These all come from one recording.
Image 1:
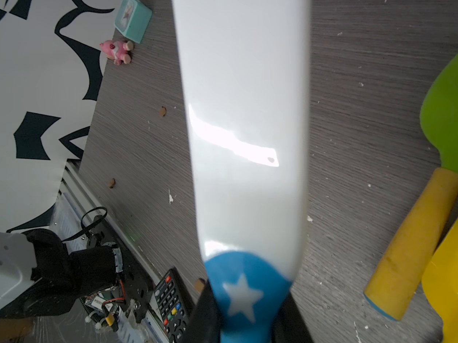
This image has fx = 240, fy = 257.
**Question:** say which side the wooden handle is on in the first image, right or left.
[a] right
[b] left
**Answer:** [a] right

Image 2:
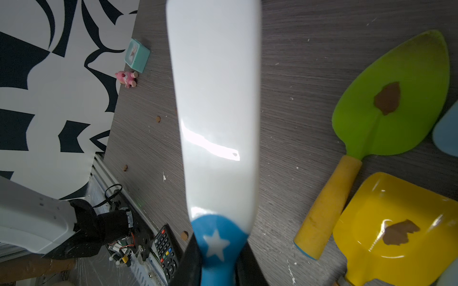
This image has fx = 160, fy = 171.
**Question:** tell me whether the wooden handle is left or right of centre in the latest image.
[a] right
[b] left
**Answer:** [a] right

